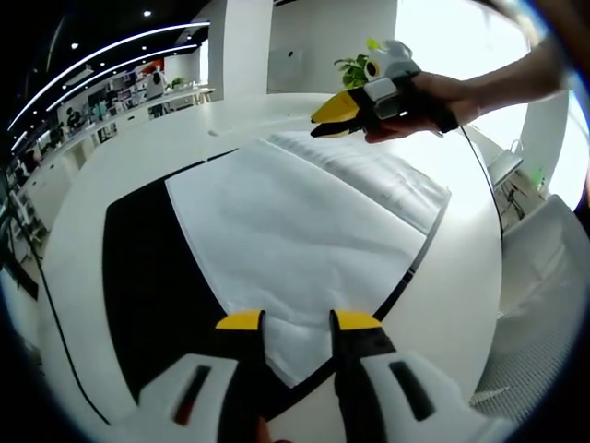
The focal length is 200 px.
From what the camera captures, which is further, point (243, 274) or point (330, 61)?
point (330, 61)

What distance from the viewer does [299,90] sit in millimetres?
2711

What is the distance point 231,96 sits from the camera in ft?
7.33

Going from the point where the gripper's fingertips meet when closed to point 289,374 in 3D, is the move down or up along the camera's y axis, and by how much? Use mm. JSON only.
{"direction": "down", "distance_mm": 35}

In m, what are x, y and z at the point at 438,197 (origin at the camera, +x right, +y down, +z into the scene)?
(0.211, -0.036, 0.235)

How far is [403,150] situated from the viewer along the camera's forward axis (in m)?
0.40

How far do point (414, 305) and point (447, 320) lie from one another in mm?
41

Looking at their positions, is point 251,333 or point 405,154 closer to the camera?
point 251,333

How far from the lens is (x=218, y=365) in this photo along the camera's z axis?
0.05 m

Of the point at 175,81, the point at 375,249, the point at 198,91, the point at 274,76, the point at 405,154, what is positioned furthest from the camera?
the point at 175,81

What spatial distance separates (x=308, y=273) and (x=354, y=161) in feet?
0.69

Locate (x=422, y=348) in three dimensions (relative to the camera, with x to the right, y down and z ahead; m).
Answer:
(0.097, 0.098, 0.103)

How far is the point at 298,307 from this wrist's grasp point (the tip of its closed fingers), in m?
0.01

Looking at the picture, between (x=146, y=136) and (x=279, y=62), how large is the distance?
3.27 m

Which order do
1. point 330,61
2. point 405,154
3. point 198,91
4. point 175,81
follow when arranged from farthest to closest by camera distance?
point 175,81, point 330,61, point 198,91, point 405,154

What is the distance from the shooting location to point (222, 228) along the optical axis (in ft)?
0.58

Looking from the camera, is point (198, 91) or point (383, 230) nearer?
point (383, 230)

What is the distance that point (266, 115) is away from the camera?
20.45 inches

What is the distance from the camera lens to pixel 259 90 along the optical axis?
97.48 inches

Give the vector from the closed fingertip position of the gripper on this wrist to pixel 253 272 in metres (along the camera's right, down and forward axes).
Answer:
(-0.038, -0.019, 0.030)

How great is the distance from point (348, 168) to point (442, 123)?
150 millimetres

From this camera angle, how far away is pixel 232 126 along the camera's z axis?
426mm

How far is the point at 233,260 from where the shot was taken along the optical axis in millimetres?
152

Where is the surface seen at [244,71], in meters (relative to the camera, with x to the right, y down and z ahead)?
(-0.752, -2.135, 2.083)

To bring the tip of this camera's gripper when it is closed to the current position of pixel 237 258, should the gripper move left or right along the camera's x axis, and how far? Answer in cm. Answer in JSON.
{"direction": "left", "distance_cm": 5.3}

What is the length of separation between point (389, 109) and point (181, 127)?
54.8 cm

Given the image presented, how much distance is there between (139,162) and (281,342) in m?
0.42
